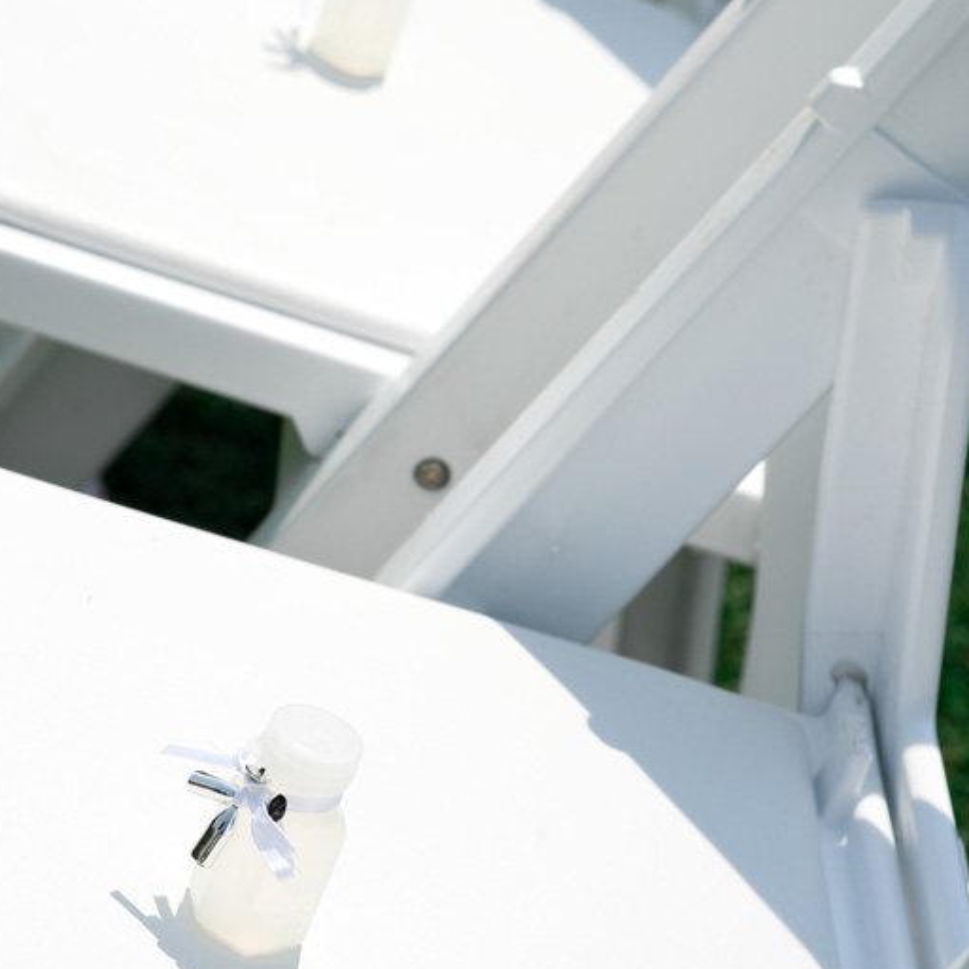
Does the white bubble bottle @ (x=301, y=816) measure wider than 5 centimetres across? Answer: no
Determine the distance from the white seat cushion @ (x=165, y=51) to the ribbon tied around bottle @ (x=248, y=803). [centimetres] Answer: 41.8 centimetres
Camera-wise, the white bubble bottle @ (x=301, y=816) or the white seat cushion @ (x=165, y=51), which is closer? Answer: the white bubble bottle
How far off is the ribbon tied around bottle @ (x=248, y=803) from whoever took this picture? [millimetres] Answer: 1058 millimetres
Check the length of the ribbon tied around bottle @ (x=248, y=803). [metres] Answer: 0.047 metres
